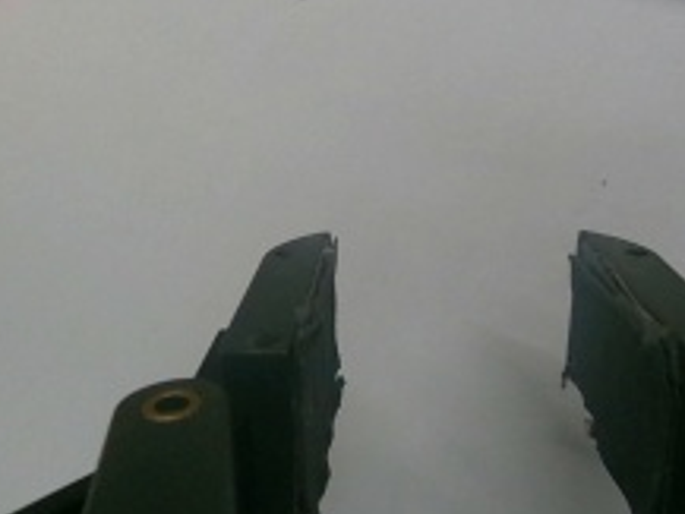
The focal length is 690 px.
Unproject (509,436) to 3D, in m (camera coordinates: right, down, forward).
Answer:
(0.029, 0.031, 0.118)

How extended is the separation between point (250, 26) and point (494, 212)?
96mm

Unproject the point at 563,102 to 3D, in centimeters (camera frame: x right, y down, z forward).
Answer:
(5.2, -3.6, 15.6)

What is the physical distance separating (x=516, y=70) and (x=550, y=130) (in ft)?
0.07

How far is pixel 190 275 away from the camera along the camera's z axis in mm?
153

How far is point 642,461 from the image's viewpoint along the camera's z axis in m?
0.07

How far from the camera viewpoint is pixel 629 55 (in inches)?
6.26

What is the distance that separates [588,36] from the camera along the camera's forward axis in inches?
6.51

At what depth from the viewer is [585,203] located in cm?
14.0

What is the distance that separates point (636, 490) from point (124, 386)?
10.1cm

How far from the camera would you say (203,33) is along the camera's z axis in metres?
0.20

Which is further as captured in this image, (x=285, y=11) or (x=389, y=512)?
(x=285, y=11)

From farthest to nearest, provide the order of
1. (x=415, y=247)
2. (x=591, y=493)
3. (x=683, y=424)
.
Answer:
1. (x=415, y=247)
2. (x=591, y=493)
3. (x=683, y=424)

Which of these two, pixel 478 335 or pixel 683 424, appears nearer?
pixel 683 424

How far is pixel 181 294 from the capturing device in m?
0.15

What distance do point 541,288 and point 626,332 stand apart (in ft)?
0.18

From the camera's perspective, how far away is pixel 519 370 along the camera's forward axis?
0.12 metres

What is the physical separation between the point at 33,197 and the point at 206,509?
142 millimetres

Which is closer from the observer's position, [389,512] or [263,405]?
[263,405]

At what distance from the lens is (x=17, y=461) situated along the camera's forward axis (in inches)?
5.41

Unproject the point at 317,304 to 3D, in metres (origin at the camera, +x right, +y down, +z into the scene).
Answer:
(-0.003, 0.006, 0.083)

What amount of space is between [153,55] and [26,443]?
11.1cm

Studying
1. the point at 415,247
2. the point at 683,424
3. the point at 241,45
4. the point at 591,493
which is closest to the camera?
the point at 683,424
